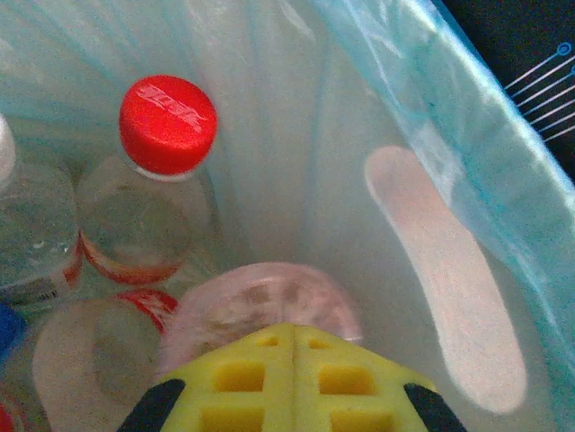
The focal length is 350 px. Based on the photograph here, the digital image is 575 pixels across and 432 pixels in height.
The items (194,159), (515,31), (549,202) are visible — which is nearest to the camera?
(549,202)

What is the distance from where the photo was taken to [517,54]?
55.9 centimetres

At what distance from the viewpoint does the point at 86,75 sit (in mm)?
144

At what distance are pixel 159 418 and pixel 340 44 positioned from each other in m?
0.106

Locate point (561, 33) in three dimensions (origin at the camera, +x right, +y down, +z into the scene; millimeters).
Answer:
(397, -264, 504)

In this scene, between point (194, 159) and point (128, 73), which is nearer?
point (194, 159)

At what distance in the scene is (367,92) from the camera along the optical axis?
11.4cm

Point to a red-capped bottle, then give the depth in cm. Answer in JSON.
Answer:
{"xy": [167, 123], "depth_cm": 10.7}

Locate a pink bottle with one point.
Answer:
[260, 302]

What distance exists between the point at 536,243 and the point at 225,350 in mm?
84

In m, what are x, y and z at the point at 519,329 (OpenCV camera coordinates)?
(0.064, 0.032, 0.096)

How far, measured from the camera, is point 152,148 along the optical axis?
0.106 meters

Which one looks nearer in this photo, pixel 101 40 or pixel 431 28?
pixel 431 28

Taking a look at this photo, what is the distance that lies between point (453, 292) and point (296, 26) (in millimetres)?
98

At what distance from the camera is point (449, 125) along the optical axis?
10.0 centimetres

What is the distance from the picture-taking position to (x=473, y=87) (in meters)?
0.087

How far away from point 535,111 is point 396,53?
62.4cm

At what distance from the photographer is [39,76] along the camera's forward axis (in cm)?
13.5

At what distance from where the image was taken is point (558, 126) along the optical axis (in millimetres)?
560
